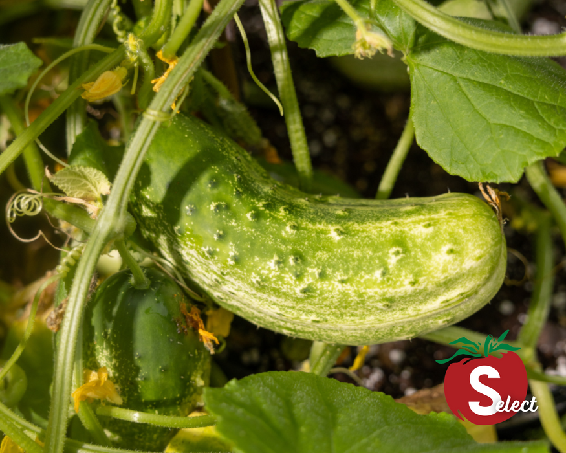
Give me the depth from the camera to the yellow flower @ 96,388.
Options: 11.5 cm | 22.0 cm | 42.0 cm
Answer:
22.0 cm
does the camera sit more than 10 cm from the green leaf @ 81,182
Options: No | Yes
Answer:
Yes
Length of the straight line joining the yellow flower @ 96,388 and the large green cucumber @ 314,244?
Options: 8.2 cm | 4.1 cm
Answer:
8.2 cm
